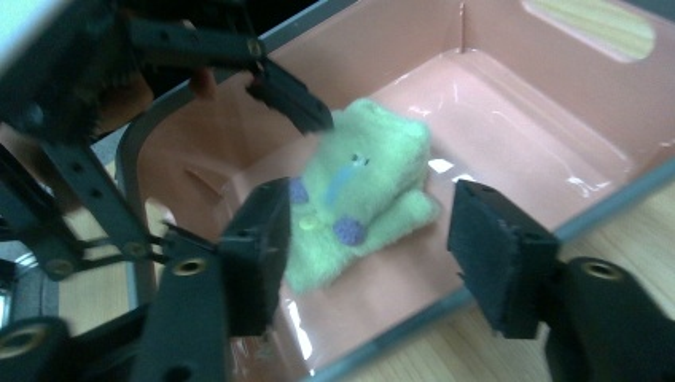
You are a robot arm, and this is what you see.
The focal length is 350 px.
### From the camera, how far is point (585, 222)?
11.1cm

### Point (486, 350) or point (580, 145), which one's closer?
Point (486, 350)

### Give the depth of point (621, 255) relative to the camera.
18.0cm

### Assess if point (570, 210) is at a larger distance from the camera than point (295, 64). (yes/no)
No

### distance camera point (88, 126)
12.1cm

### So how far is point (621, 255) from point (486, 350)?
8.8cm

### how far point (88, 126) from point (295, 64)
14.5cm

